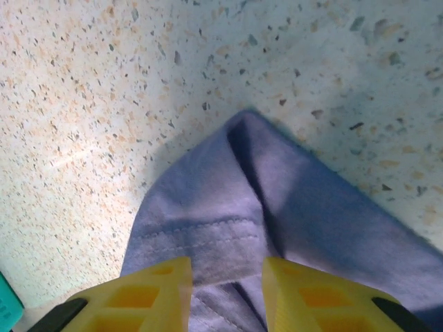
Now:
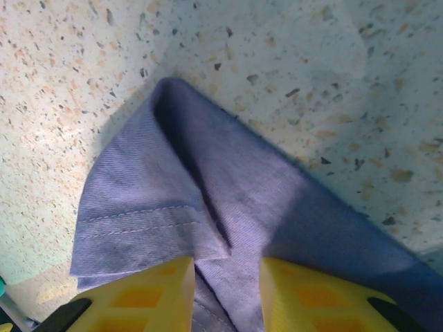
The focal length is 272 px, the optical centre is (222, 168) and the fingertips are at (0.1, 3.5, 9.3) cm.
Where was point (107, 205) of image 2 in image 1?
[163, 221]
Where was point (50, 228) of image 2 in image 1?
[84, 251]
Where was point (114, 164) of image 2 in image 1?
[177, 183]
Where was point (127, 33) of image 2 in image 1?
[193, 72]
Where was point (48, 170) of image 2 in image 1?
[91, 194]
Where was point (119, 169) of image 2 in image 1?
[181, 187]
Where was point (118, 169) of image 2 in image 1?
[179, 187]
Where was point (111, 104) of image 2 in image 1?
[168, 133]
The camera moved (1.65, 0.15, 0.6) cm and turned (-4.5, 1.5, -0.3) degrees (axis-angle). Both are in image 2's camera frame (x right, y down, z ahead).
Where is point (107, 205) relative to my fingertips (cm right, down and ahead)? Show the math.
Match in image 1: (163, 221)
Lens distortion: small
With the camera's turn undone = (163, 221) rotated by (4.5, -1.5, 0.3) degrees = (156, 199)
Shift in x = 156 - 107 = 49 px
Pixels from centre = 156 - 222 = -66 px
Depth = (focal length * move right - pixels from centre * move ahead) / shift = (272 * 1.65 - (-66) * 0.6) / 49 = (448.8 - (-39.6)) / 49 = 488.4 / 49 = 10.0 cm
Right of the camera = (x - centre x) * depth / focal length = (107 - 222) * 10.0 / 272 = -4.2 cm
Down from the camera = (y - centre y) * depth / focal length = (205 - 168) * 10.0 / 272 = 1.4 cm
Offset = (right, down, depth) - fingertips = (-4.2, 1.4, 10.0) - (0.1, 3.5, 9.3) = (-4.3, -2.1, 0.7) cm
Between the fingers? no
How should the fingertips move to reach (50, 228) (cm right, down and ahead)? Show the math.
Match in image 1: (84, 251)
Lens distortion: small
With the camera's turn undone = (84, 251) rotated by (4.5, -1.5, 0.3) degrees = (78, 228)
Shift in x = 78 - 50 = 28 px
Pixels from centre = 78 - 222 = -144 px
Depth = (focal length * move right - pixels from centre * move ahead) / shift = (272 * 1.65 - (-144) * 0.6) / 28 = (448.8 - (-86.4)) / 28 = 535.2 / 28 = 19.1 cm
Right of the camera ~ -12.3 cm
Down from the camera ~ 4.3 cm
Offset = (right, down, depth) - fingertips = (-12.3, 4.3, 19.1) - (0.1, 3.5, 9.3) = (-12.4, 0.8, 9.8) cm
Between the fingers? no
